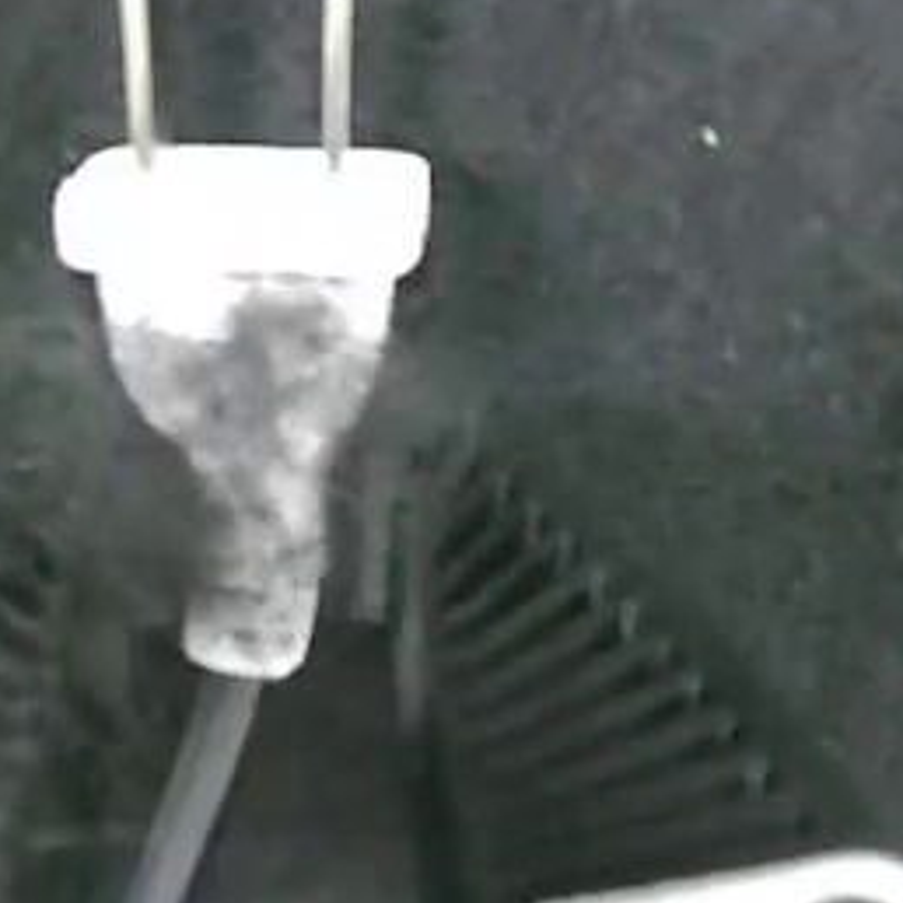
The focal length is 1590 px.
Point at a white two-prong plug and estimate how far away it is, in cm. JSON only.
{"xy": [246, 260], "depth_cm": 10.7}
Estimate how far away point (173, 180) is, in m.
0.110
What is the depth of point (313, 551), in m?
0.121
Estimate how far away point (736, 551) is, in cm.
12.4
